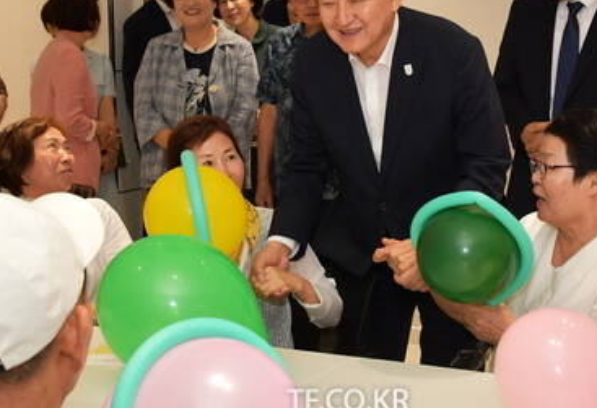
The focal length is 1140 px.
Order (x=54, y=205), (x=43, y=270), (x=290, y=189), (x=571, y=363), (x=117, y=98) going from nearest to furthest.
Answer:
1. (x=43, y=270)
2. (x=571, y=363)
3. (x=54, y=205)
4. (x=290, y=189)
5. (x=117, y=98)

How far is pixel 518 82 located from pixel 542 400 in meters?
2.35

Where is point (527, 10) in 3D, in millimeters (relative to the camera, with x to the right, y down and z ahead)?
(801, -678, 4034)

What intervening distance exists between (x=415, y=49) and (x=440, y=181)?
0.35m

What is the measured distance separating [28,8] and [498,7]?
273 centimetres

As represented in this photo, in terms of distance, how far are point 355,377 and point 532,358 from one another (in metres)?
0.52

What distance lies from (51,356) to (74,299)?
0.22 ft

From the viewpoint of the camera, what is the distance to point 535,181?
102 inches

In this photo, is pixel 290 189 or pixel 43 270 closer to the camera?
pixel 43 270

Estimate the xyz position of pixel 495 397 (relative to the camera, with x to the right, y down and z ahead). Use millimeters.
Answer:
(370, 364, 2204)

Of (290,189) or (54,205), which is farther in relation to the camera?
(290,189)

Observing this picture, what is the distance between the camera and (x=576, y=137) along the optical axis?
99.7 inches

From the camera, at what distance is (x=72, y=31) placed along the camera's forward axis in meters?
5.08

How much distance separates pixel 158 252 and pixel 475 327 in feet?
2.41

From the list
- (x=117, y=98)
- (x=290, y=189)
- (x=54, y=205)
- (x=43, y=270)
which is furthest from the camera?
(x=117, y=98)

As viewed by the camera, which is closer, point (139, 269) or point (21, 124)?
point (139, 269)

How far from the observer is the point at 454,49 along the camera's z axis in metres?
2.94

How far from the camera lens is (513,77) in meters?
4.11

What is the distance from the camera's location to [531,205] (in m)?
4.11

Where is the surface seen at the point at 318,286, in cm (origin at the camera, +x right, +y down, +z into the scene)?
(5, 22, 300)

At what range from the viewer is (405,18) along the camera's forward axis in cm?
298

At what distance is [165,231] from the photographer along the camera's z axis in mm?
2720

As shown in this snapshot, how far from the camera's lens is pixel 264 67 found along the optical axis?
4637 millimetres
